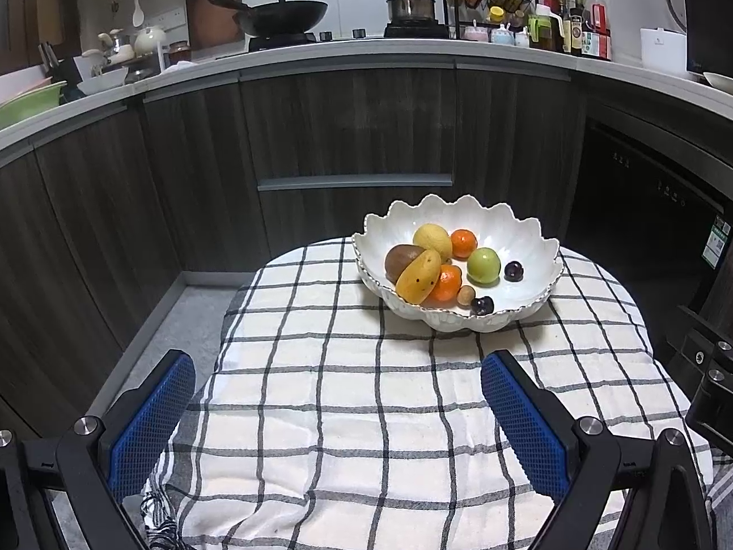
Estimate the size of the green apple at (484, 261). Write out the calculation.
Actual size: about 5.2 cm
Opposite edges: (484, 247), (484, 286)
Size in the image = 286 - 247 = 39 px
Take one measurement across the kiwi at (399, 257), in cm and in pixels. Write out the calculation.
Actual size: about 5.1 cm
Opposite edges: (386, 273), (411, 245)
Size in the image = sqrt((411 - 386)^2 + (273 - 245)^2) = 38 px
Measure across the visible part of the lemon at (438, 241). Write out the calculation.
Actual size: about 5.8 cm
Opposite edges: (418, 229), (452, 250)
Size in the image = sqrt((452 - 418)^2 + (250 - 229)^2) = 40 px
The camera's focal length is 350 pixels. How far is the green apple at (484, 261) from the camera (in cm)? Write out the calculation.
Depth = focal length * actual size / size in the image = 350 * 5.2 / 39 = 46.7 cm
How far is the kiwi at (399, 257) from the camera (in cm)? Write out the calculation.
Depth = focal length * actual size / size in the image = 350 * 5.1 / 38 = 47.0 cm
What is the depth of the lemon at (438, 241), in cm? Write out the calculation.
Depth = focal length * actual size / size in the image = 350 * 5.8 / 40 = 50.8 cm
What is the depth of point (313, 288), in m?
0.496
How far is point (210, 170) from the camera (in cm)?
103.2
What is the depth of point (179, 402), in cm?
9.4
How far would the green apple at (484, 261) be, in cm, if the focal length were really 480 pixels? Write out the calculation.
Depth = focal length * actual size / size in the image = 480 * 5.2 / 39 = 64.0 cm
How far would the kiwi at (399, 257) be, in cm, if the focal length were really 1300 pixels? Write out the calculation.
Depth = focal length * actual size / size in the image = 1300 * 5.1 / 38 = 174.5 cm
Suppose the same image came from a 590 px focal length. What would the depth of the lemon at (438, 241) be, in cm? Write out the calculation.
Depth = focal length * actual size / size in the image = 590 * 5.8 / 40 = 85.5 cm
